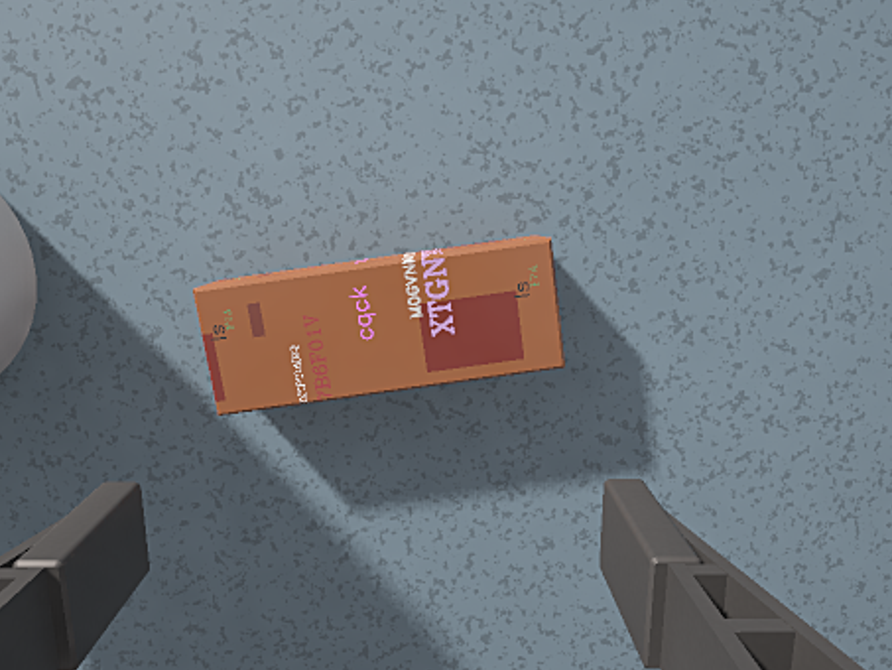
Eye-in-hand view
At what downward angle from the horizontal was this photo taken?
Around 78°.

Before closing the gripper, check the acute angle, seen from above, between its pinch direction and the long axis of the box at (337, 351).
Around 8°.

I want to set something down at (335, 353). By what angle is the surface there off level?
Around 0°.

